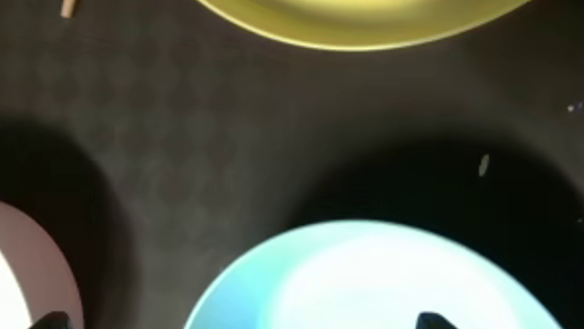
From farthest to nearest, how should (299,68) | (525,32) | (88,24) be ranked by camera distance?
(88,24)
(299,68)
(525,32)

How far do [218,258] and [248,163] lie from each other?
0.038m

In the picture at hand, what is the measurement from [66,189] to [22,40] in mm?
65

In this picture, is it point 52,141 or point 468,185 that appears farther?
point 52,141

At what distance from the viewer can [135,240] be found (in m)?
0.251

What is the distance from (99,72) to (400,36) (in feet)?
0.392

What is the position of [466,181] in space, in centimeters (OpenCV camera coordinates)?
(5.6, 0.5, 21.5)

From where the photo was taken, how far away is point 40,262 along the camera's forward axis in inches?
9.28

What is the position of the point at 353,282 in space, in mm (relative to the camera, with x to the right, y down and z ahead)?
(20, 40, 225)

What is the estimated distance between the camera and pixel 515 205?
0.211 metres

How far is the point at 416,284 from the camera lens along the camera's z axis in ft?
0.718

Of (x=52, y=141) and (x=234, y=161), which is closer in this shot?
(x=234, y=161)

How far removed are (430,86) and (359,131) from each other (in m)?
0.028

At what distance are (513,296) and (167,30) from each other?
0.150 meters

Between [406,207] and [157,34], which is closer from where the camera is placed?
[406,207]

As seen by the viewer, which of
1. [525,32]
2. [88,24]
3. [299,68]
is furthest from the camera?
[88,24]

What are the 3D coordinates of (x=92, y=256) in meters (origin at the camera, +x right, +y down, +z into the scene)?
(-0.082, 0.037, 0.257)

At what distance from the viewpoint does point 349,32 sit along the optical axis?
21.3 centimetres

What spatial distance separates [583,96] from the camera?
8.00 inches

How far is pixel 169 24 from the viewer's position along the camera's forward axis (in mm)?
240

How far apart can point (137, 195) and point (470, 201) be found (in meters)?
0.123

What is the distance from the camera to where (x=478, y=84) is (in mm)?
211

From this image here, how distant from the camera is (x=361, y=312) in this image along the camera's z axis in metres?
0.225
